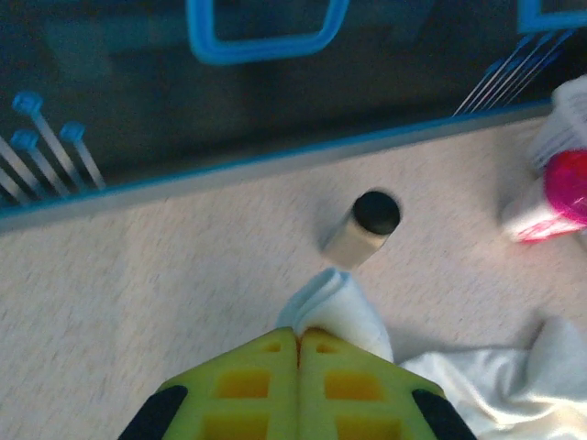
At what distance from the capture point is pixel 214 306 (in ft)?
1.163

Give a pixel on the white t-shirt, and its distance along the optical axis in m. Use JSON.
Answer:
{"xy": [337, 301], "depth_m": 0.090}

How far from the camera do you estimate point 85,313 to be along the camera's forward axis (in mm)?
329

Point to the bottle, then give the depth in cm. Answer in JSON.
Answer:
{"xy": [367, 225], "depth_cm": 31.5}

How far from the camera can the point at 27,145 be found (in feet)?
1.005

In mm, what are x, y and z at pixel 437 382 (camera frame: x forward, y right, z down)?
(365, 148, 169)

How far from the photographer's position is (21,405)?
0.958 ft

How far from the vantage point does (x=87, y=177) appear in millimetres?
368

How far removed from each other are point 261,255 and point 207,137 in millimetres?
140

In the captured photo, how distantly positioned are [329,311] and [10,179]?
1.222 feet

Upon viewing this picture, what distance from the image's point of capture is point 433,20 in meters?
0.350

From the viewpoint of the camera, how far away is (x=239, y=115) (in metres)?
0.373

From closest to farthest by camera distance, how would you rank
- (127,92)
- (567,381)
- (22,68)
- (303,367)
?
1. (303,367)
2. (22,68)
3. (127,92)
4. (567,381)

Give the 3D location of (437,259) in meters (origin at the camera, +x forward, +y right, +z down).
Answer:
(0.426, 0.173, 0.048)

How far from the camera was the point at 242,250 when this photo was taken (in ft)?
1.262

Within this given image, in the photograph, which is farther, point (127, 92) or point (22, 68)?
point (127, 92)

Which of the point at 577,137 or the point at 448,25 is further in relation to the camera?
the point at 577,137

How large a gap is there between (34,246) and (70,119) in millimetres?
137

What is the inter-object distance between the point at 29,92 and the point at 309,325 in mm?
293
